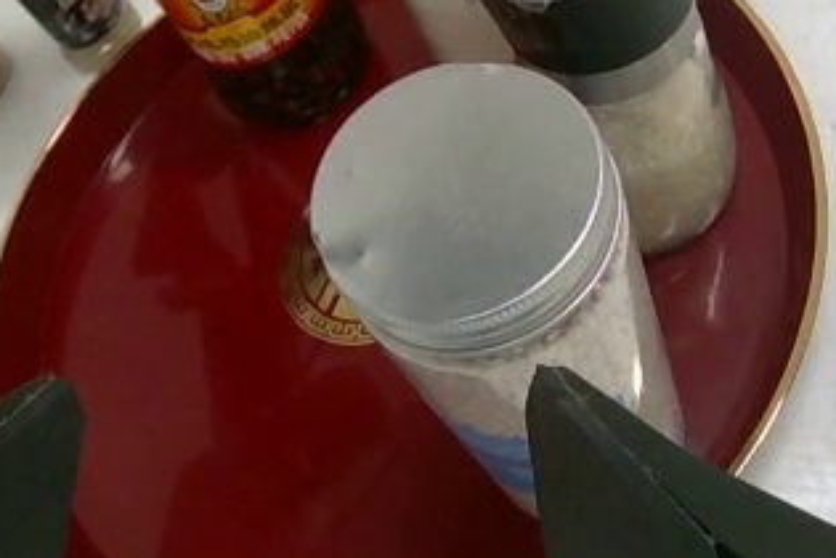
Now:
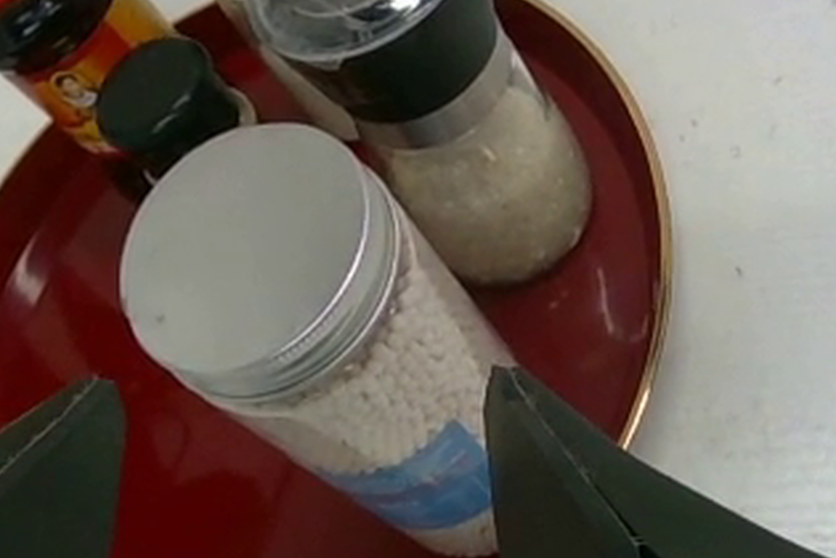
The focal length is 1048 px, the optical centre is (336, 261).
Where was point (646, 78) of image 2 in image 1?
[800, 59]
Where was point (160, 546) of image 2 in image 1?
[240, 473]
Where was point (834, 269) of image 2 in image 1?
out of view
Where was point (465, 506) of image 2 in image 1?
hidden
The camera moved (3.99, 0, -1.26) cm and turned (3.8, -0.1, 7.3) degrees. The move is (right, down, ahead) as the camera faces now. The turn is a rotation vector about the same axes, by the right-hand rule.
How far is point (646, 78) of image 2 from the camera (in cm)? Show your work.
Same point in image 1: (800, 59)
Lens distortion: small
Corrected for the turn = (800, 59) rotated by (-3.8, 0.1, -7.3) degrees = (772, 73)
Shift in x = 772 - 646 = 126 px
Pixels from centre = 772 - 336 = 436 px
Depth = (focal length × move right - pixels from centre × move ahead) / shift = (1048 × 3.99 - 436 × (-1.26)) / 126 = (4181.52 - (-549.36)) / 126 = 4730.88 / 126 = 37.5 cm
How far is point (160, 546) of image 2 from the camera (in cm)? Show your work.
Same point in image 1: (240, 473)
Lens distortion: small
Corrected for the turn = (240, 473) rotated by (-3.8, 0.1, -7.3) degrees = (273, 557)
Shift in x = 273 - 160 = 113 px
Pixels from centre = 273 - 336 = -63 px
Depth = (focal length × move right - pixels from centre × move ahead) / shift = (1048 × 3.99 - (-63) × (-1.26)) / 113 = (4181.52 - 79.38) / 113 = 4102.14 / 113 = 36.3 cm
